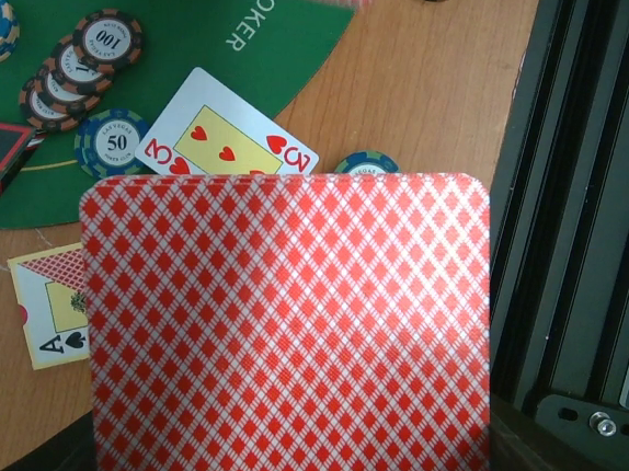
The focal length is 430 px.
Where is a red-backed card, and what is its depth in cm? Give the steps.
Position in the image: (290, 357)
Endpoints: (90, 343), (487, 342)
Size in pixels = √((487 − 90)² + (343 − 342)²) = 397 px
Physical size ≈ 6.5 cm
Depth = focal length × physical size ÷ size in pixels = 430 × 6.5 ÷ 397 = 7.0 cm
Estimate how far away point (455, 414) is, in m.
0.07
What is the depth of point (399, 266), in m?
0.07
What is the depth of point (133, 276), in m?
0.07
